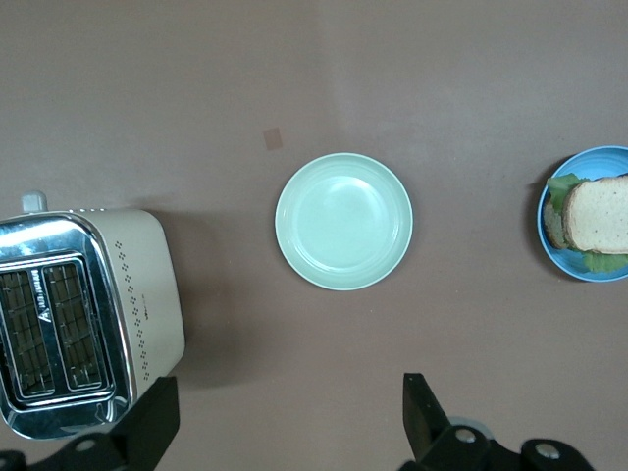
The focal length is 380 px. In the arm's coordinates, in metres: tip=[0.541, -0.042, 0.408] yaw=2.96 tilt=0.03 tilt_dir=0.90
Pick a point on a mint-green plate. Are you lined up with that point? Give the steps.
Mint-green plate: at (343, 216)
Where the gripper would land: (314, 250)
Gap right in the image: about 0.045 m
Gap up in the image: about 0.050 m
Image right, in the arm's axes = (cos(yaw), sin(yaw)) = (cos(2.96), sin(2.96)) = (-0.984, 0.181)
Image up, in the arm's axes = (-sin(yaw), cos(yaw)) = (-0.181, -0.984)
Move = gap right * image right + gap up * image up = 0.045 * (-0.984, 0.181) + 0.050 * (-0.181, -0.984) = (-0.053, -0.041) m
Goal = tip + move = (0.541, -0.042) + (-0.053, -0.041) = (0.488, -0.083) m
Distance to move = sqrt((-0.053)^2 + (-0.041)^2) = 0.067 m
Lined up (within 0.02 m)? 0.067 >= 0.02, so no
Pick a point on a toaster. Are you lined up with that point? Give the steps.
Toaster: at (92, 323)
Where the gripper would land: (314, 250)
Gap right in the image: about -0.237 m
Gap up in the image: about -0.051 m
Image right, in the arm's axes = (cos(yaw), sin(yaw)) = (cos(2.96), sin(2.96)) = (-0.984, 0.181)
Image up, in the arm's axes = (-sin(yaw), cos(yaw)) = (-0.181, -0.984)
Move = gap right * image right + gap up * image up = -0.237 * (-0.984, 0.181) + (-0.051) * (-0.181, -0.984) = (0.242, 0.007) m
Goal = tip + move = (0.541, -0.042) + (0.242, 0.007) = (0.783, -0.035) m
Distance to move = sqrt(0.242^2 + 0.007^2) = 0.242 m
Lined up (within 0.02 m)? 0.242 >= 0.02, so no
